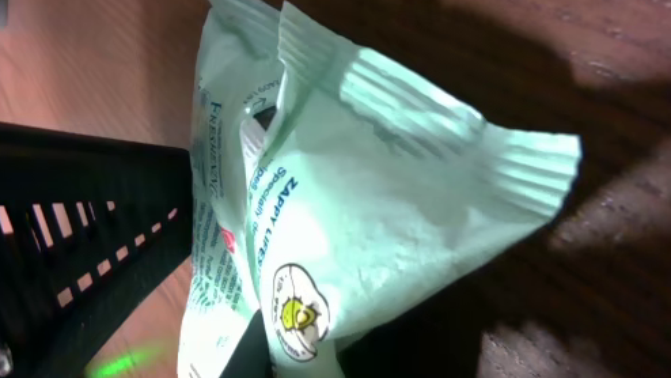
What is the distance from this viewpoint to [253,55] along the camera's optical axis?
0.331ft

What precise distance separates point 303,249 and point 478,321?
3.3 centimetres

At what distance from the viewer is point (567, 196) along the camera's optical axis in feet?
0.213

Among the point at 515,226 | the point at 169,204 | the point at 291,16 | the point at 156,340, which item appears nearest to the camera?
the point at 515,226

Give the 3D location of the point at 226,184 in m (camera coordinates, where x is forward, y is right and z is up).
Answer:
(0.106, -0.027, 0.001)

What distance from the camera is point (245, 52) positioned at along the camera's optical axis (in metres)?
0.102

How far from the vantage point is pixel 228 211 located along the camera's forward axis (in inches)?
4.18

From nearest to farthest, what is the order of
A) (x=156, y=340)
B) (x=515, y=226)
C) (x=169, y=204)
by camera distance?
(x=515, y=226) < (x=169, y=204) < (x=156, y=340)

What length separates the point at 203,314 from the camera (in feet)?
0.395

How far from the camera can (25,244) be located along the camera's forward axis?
3.14 inches

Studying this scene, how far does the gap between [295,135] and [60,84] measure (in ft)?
0.737

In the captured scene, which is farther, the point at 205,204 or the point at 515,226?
the point at 205,204

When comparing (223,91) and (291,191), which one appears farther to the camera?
(223,91)

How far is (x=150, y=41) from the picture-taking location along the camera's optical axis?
0.498 ft

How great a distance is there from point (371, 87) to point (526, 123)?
2.6cm

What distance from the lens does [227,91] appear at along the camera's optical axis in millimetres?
103

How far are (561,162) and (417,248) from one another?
0.077ft

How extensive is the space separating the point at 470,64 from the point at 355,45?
2.1 cm

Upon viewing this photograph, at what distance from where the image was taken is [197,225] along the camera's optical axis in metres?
0.118

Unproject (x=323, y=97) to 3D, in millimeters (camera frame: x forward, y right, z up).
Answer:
(83, -2, 17)

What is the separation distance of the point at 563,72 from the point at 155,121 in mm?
137

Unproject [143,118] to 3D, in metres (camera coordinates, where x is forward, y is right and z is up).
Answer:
(0.165, -0.075, 0.027)
